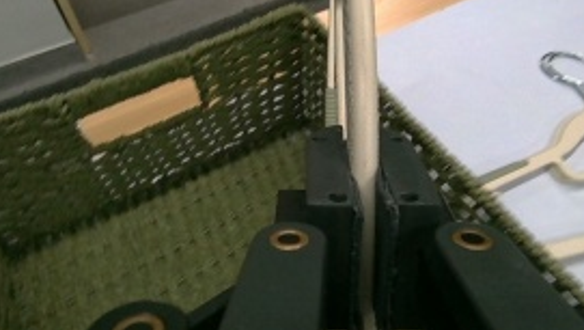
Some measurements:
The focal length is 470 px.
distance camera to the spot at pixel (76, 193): 342 mm.
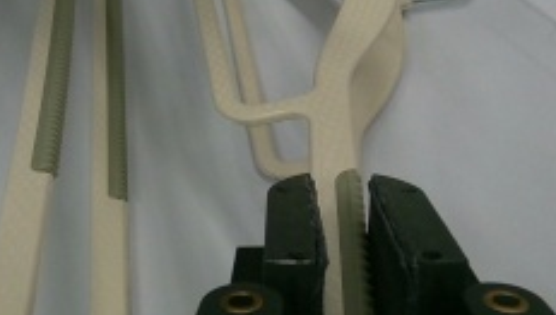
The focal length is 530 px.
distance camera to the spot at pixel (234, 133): 195 mm.
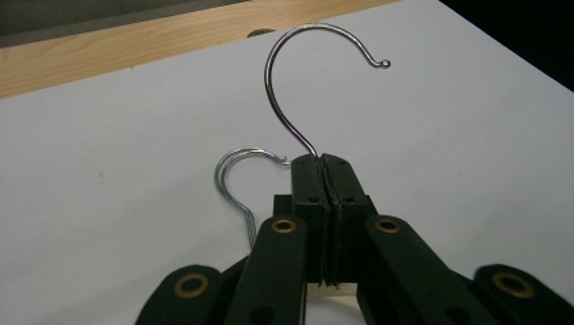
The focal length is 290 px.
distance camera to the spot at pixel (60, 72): 262 mm.
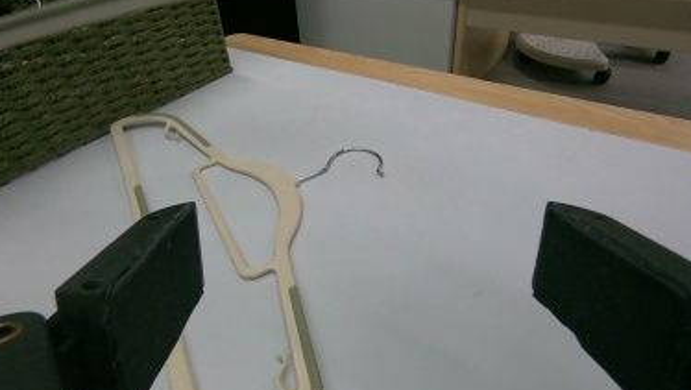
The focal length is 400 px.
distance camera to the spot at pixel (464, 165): 343 mm.
